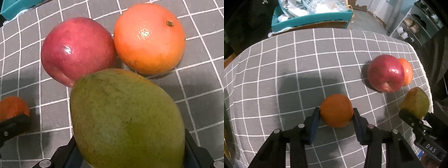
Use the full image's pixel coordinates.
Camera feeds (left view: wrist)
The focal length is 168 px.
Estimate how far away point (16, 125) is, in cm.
13.9
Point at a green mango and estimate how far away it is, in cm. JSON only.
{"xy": [127, 128], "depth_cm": 7.9}
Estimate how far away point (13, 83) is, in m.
0.199
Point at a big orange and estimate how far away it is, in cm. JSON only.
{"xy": [150, 38], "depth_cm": 12.5}
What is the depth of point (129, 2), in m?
0.195
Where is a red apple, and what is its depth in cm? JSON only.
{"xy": [78, 49], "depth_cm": 12.1}
